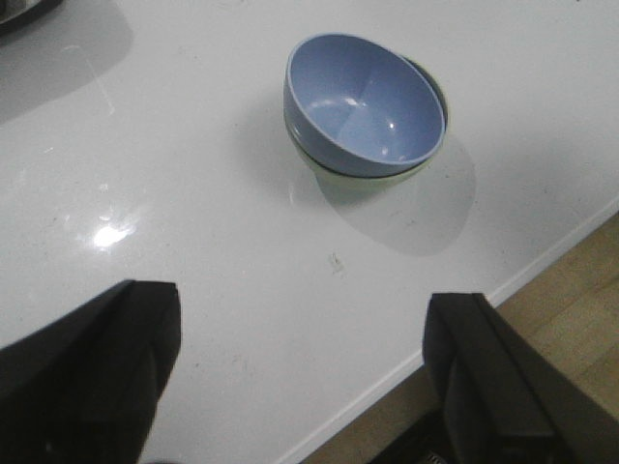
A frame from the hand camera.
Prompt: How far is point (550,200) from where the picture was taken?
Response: I'd estimate 41 centimeters.

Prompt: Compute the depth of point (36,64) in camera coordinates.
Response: The camera is 47 centimeters from point (36,64).

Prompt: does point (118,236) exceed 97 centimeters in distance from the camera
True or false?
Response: false

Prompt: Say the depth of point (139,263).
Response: The camera is 38 centimeters from point (139,263).

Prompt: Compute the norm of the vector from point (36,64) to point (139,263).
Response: My estimate is 25 centimeters.

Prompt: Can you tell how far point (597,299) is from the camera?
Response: That's 116 centimeters.

